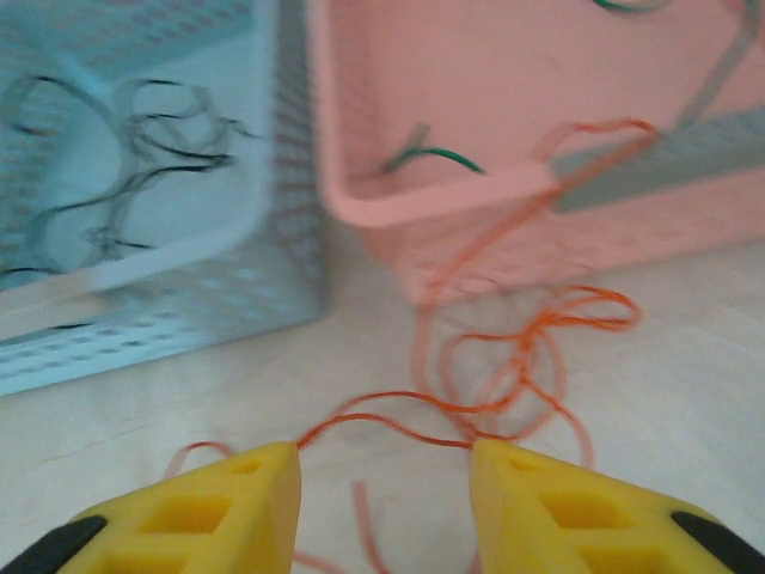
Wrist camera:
After turning this image 90 degrees to the right, is the blue basket near x=232, y=268 in the top or bottom half?

top

If one sentence says the blue basket near x=232, y=268 is not left of centre and another says the blue basket near x=232, y=268 is not right of centre, which sentence is correct, the second or the first?

the second

